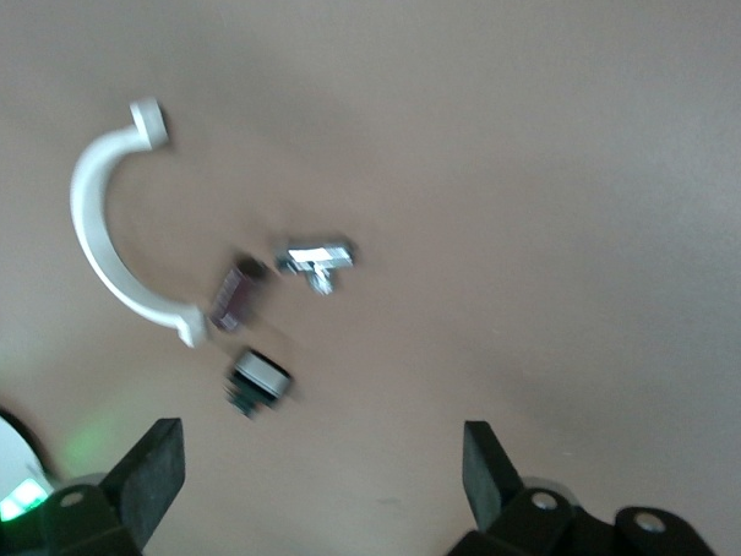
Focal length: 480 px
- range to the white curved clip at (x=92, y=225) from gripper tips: 13.2 inches.
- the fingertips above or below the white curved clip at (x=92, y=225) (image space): Below.
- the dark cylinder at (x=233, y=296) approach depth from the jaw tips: 8.6 inches.
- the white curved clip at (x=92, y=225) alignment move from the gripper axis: Left by 8.4 inches, up by 3.0 inches.
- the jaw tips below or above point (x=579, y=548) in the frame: Above.
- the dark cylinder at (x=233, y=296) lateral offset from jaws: Left by 3.4 inches.
